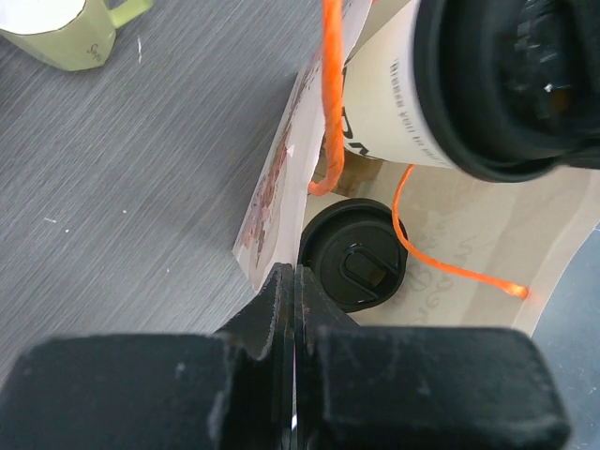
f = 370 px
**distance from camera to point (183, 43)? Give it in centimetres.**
36.6 centimetres

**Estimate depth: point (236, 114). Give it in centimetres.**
38.5 centimetres

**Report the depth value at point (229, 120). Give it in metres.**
0.384 metres

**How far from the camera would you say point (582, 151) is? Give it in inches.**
4.7 inches

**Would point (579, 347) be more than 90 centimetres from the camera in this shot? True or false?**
false

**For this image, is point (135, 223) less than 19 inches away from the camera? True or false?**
true

